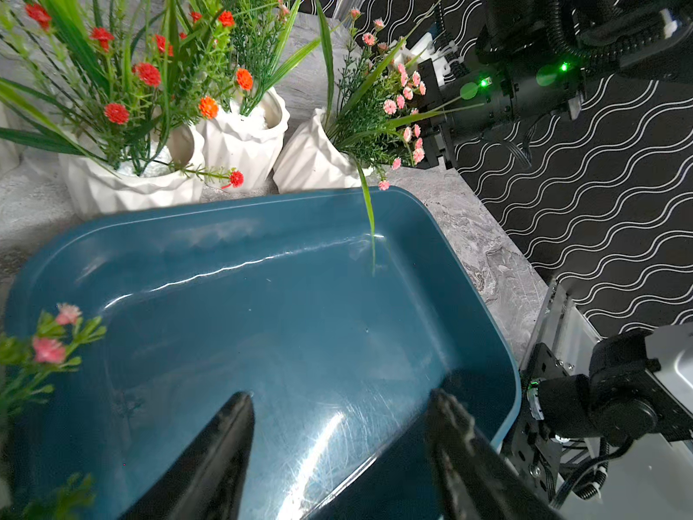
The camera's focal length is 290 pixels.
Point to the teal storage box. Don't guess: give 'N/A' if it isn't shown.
(293, 314)
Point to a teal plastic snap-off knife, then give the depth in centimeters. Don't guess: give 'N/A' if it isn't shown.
N/A
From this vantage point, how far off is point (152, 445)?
19.2 cm
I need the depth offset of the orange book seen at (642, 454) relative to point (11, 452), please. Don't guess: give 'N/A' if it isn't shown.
N/A
